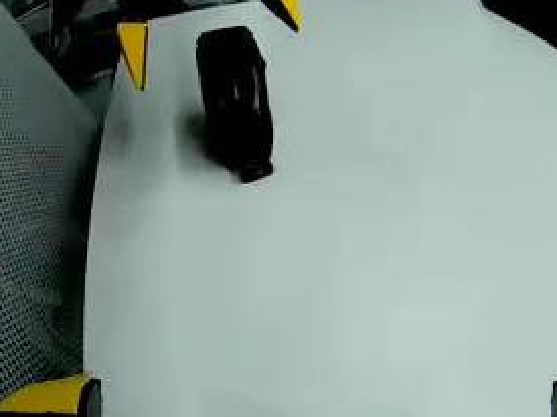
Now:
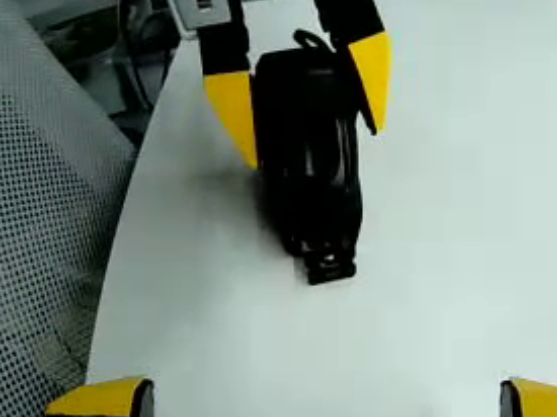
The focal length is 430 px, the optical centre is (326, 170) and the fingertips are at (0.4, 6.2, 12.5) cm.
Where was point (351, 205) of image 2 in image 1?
[266, 132]
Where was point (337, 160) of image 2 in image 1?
[253, 93]
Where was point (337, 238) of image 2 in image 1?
[262, 153]
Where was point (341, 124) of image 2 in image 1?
[255, 70]
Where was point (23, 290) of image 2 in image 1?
[18, 255]
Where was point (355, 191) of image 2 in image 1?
[268, 119]
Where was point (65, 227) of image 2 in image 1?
[51, 194]
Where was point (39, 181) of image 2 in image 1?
[26, 154]
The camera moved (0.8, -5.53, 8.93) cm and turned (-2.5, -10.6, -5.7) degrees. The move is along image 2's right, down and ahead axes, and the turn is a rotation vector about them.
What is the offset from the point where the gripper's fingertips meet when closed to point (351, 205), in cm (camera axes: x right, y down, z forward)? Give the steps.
Match in image 1: (266, 132)
Lens distortion: small
With the camera's turn undone = (266, 132) rotated by (2.5, 10.6, 5.7) degrees = (351, 112)
Shift in y = 112 - 205 = -93 px
Pixels from centre = 112 - 170 = -58 px
Depth = (focal length * move down - pixels from centre * move ahead) / shift = (430 * (-5.53) - (-58) * 8.93) / (-93) = (-2377.9 - (-517.94)) / (-93) = -1859.96 / (-93) = 20.0 cm
Right of the camera = (x - centre x) * depth / focal length = (351 - 326) * 20.0 / 430 = 1.2 cm
Down from the camera = (y - centre y) * depth / focal length = (205 - 170) * 20.0 / 430 = 1.6 cm
From the fingertips = (right, down, depth) - fingertips = (1.2, 1.6, 20.0) - (0.4, 6.2, 12.5) = (0.8, -4.6, 7.5) cm
Between the fingers? no
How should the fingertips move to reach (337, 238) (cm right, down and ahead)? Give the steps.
Match in image 1: (262, 153)
Lens distortion: small
With the camera's turn undone = (262, 153) rotated by (2.5, 10.6, 5.7) degrees = (345, 132)
Shift in y = 132 - 238 = -106 px
Pixels from centre = 132 - 170 = -38 px
Depth = (focal length * move down - pixels from centre * move ahead) / shift = (430 * (-5.53) - (-38) * 8.93) / (-106) = (-2377.9 - (-339.34)) / (-106) = -2038.56 / (-106) = 19.2 cm
Right of the camera = (x - centre x) * depth / focal length = (337 - 326) * 19.2 / 430 = 0.5 cm
Down from the camera = (y - centre y) * depth / focal length = (238 - 170) * 19.2 / 430 = 3.0 cm
From the fingertips = (right, down, depth) - fingertips = (0.5, 3.0, 19.2) - (0.4, 6.2, 12.5) = (0.1, -3.2, 6.7) cm
Between the fingers? no
